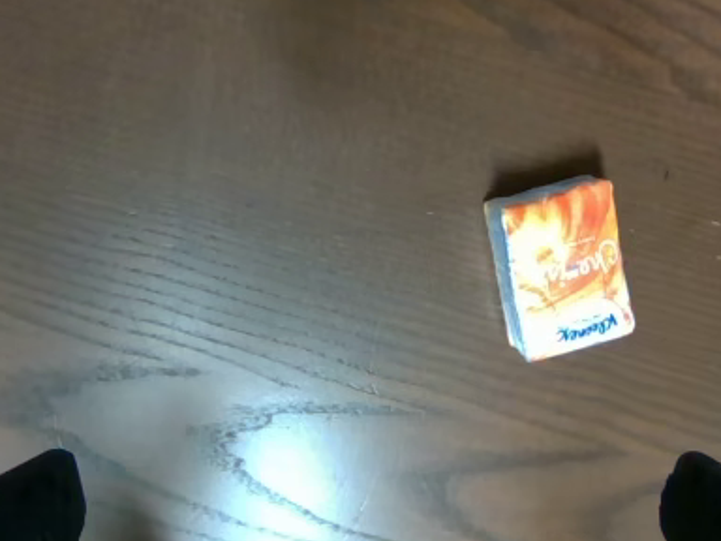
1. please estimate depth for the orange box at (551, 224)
Roughly 26.1 cm from the viewpoint.
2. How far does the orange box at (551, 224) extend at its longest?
7.5 cm.
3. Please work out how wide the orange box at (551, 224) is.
roughly 5.3 cm
